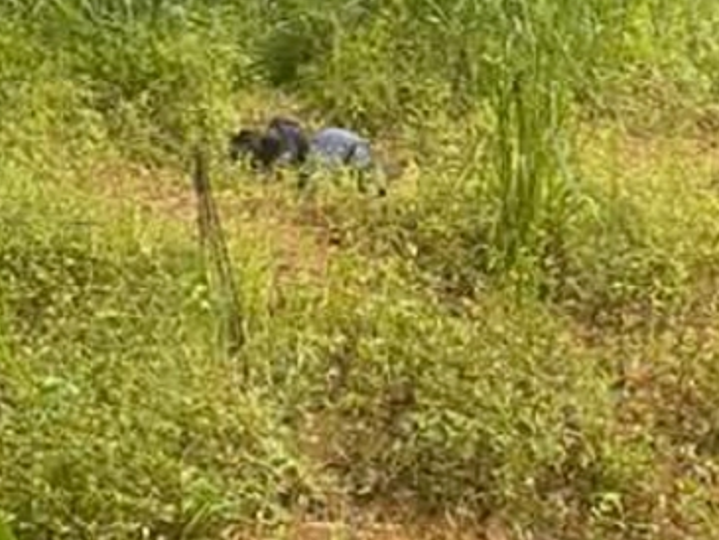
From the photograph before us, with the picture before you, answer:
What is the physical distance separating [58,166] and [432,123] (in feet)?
3.33

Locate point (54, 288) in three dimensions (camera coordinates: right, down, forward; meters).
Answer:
(-0.55, 0.03, 3.30)

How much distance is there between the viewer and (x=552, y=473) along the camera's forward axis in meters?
2.89

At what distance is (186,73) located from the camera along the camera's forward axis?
4888 millimetres

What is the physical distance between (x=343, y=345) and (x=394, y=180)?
1141 millimetres

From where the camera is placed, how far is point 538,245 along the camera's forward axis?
361 centimetres

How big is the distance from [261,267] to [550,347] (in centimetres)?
61

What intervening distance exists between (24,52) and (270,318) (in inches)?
73.1

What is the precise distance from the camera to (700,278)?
363cm

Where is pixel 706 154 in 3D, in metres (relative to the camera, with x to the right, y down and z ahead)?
(0.86, -0.29, 4.45)

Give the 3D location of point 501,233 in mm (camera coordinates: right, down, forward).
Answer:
(288, -74, 3636)

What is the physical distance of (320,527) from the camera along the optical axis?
2666 millimetres

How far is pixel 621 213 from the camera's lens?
3.74 metres

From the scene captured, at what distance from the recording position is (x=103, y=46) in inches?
196

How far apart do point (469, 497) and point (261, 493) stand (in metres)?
0.35

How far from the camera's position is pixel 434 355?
3125 millimetres

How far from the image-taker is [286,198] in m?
4.08

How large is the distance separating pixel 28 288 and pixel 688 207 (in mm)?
1427
